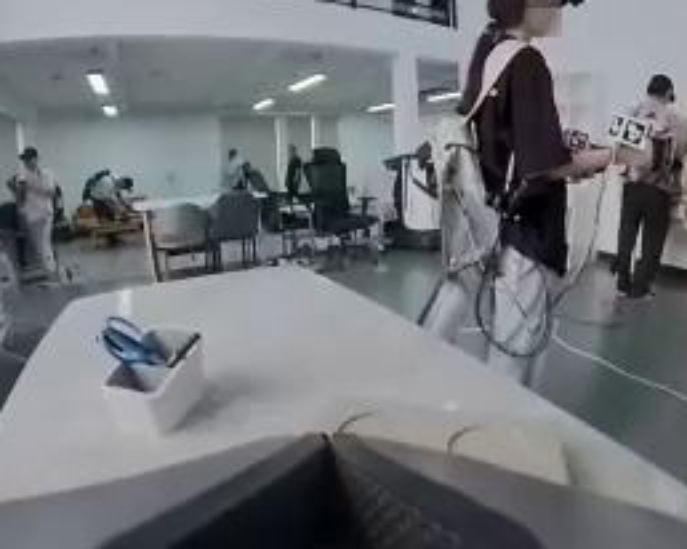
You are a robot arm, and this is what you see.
**What is the true 3D distance from point (272, 35) to point (685, 155)? In cm, please.**
about 397 centimeters

**Depth of point (392, 278) from the viewer? In cm, please.**
about 358 centimeters

**Work out how far point (685, 155) is from the camera's viewpoint. In cm, please.**
about 258 centimeters

**distance camera point (326, 182)
In cm, please.**
about 385 centimeters

**Measured from the camera, is point (640, 379) farther than point (272, 35)?**
no

**So how far away from us is point (283, 249) in this picture? In cm, please.**
about 456 centimeters

**Estimate the distance that separates point (326, 182) and point (392, 278). In cm, please.**
about 116 centimeters

**Is point (302, 275) more distant from the camera than 80 centimeters?**
yes

